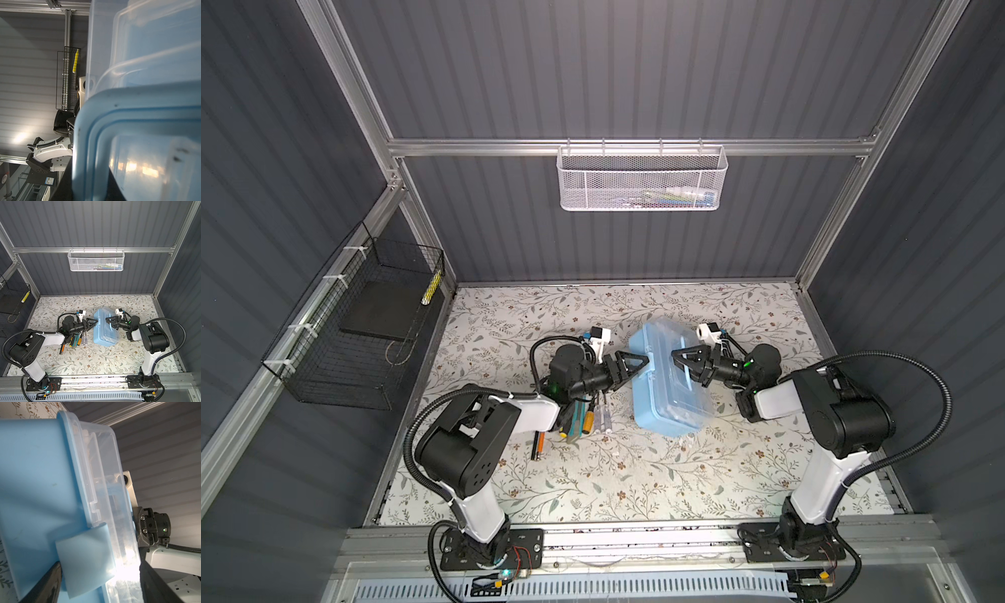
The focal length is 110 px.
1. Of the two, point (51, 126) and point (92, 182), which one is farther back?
point (51, 126)
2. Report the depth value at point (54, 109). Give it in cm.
78.0
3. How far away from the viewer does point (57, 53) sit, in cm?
70.6
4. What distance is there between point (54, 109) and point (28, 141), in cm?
33.1
